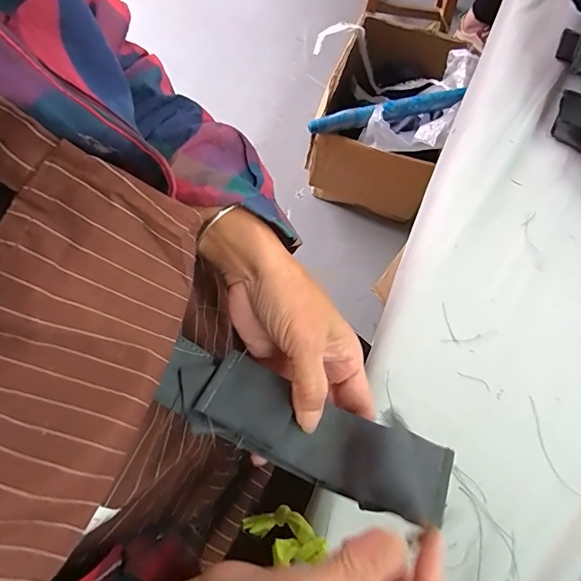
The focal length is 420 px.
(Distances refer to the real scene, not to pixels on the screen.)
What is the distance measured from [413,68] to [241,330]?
1.145 meters

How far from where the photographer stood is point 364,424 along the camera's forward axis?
0.265 meters

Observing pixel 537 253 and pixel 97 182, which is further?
pixel 537 253

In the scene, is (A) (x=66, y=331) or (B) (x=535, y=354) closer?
(A) (x=66, y=331)

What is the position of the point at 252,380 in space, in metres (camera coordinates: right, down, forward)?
(-0.023, 0.056, 0.262)

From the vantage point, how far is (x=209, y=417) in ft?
0.805

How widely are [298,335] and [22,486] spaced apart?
0.143 metres

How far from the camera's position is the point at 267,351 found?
0.936 feet

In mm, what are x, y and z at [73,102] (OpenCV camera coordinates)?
(-79, -68, 154)

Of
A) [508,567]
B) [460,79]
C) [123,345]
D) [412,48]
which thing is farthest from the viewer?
[412,48]

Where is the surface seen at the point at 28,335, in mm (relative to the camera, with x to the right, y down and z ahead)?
(-104, 18, 169)

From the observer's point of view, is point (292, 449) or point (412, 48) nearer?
point (292, 449)

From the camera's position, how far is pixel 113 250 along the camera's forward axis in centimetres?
19.0

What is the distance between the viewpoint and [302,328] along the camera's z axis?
24.6 cm

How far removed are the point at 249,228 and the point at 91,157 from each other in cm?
12.3

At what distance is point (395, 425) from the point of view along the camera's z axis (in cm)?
25.9

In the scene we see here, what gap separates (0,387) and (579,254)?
419 millimetres

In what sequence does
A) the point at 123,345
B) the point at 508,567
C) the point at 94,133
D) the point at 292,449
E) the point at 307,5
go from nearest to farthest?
the point at 94,133
the point at 123,345
the point at 292,449
the point at 508,567
the point at 307,5

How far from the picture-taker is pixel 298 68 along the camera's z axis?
4.664 feet

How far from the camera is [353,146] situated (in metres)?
1.077

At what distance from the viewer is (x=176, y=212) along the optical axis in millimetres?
200

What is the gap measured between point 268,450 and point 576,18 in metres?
0.520

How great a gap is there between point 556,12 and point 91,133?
1.741 feet
